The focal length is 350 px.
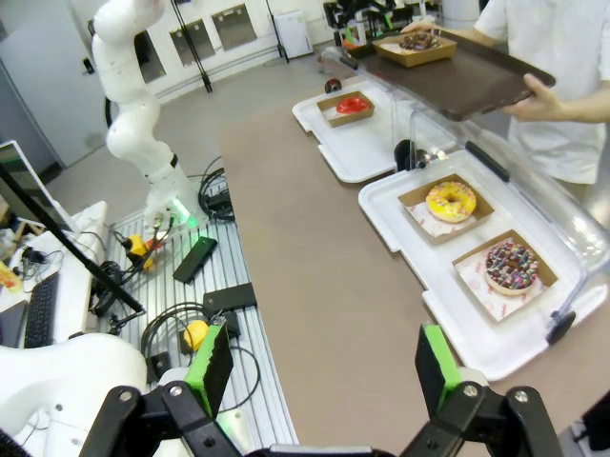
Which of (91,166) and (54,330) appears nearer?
(54,330)

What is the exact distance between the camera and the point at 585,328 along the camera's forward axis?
1.357 ft

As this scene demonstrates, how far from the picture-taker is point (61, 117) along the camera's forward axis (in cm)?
331.7

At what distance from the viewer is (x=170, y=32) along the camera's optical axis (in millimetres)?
3355

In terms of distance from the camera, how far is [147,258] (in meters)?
0.935

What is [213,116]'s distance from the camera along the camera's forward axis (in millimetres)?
3240

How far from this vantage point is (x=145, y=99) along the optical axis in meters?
0.814

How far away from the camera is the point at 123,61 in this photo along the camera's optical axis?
27.28 inches

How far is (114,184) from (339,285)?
311.2cm

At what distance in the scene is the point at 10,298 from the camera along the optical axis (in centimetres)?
93.3

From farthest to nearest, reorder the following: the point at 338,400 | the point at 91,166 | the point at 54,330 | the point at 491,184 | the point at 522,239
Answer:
the point at 91,166 → the point at 54,330 → the point at 491,184 → the point at 522,239 → the point at 338,400

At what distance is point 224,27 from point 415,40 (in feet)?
12.454

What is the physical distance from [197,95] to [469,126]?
3.970 metres

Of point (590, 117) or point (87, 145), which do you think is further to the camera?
point (87, 145)

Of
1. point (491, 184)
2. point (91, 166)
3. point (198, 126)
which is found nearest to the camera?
point (491, 184)

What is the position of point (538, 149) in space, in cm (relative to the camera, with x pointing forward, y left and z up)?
(75.2, -62.1, 23.1)

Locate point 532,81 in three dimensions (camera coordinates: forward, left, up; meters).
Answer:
(0.464, -0.392, 0.267)

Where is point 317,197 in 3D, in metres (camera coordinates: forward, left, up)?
(0.762, -0.028, 0.085)

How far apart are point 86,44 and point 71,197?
1.776 m

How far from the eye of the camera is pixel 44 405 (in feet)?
0.836

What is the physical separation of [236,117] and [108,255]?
2.330 metres

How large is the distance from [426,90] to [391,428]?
537mm

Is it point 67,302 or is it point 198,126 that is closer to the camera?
point 67,302
